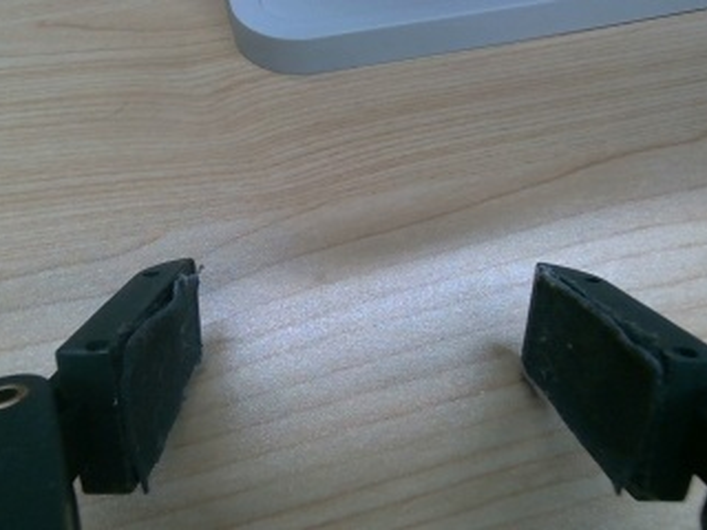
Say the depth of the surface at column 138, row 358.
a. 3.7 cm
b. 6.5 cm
b
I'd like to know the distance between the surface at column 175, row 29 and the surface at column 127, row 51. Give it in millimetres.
18 mm.
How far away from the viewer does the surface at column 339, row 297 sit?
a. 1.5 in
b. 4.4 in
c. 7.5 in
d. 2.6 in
b
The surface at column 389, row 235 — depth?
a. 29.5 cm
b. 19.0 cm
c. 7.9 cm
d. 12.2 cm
d
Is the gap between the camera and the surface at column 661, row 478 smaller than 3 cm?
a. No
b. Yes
a
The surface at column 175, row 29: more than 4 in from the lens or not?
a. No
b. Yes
b
